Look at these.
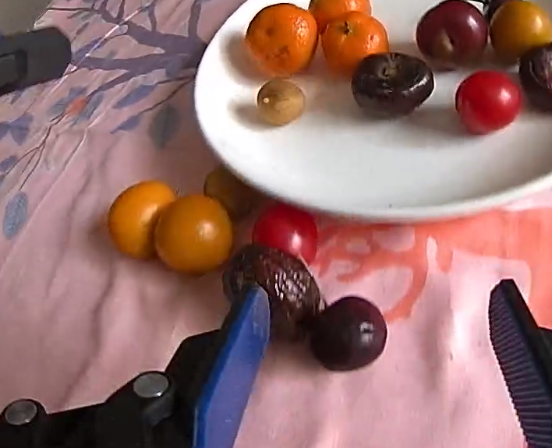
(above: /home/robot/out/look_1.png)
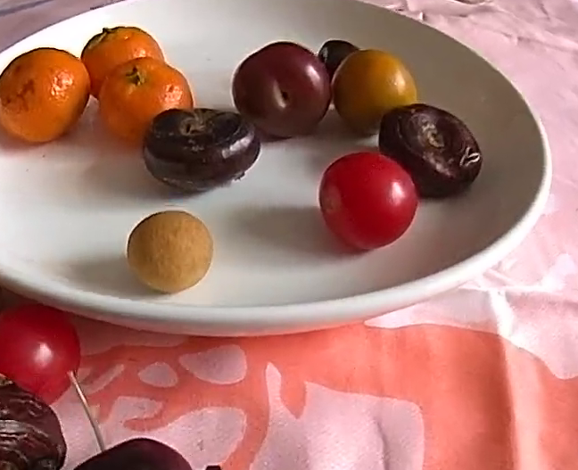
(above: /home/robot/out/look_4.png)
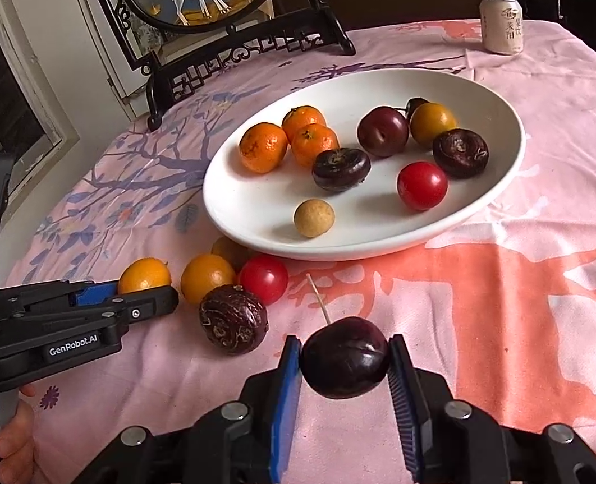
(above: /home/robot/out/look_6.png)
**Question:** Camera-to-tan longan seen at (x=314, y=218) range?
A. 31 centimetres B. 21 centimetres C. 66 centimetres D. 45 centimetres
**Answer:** B

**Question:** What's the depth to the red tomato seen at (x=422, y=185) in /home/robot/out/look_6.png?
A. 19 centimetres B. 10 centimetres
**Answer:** A

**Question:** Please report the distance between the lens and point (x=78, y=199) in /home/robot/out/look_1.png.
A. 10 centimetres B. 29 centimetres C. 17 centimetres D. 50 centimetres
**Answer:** B

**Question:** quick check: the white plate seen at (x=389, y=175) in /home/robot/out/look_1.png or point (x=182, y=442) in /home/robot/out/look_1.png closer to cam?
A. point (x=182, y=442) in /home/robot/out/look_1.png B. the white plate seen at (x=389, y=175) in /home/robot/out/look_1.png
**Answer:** A

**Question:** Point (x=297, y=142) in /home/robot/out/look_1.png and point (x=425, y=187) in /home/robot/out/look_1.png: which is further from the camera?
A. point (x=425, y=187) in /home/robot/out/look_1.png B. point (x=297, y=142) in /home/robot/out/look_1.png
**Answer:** B

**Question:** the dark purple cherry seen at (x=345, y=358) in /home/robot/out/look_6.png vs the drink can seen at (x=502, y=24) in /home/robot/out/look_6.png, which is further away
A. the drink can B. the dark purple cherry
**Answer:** A

